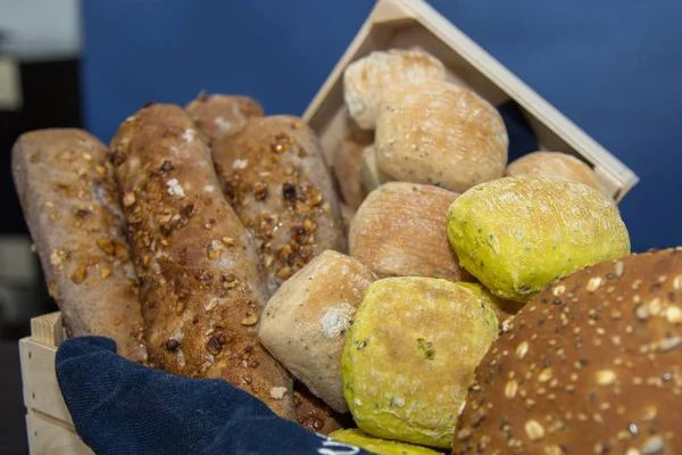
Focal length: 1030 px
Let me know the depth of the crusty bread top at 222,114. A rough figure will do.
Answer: about 69 cm
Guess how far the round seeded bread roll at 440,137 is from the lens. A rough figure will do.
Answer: about 57 cm
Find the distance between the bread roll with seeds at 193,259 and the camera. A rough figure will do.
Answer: about 55 cm
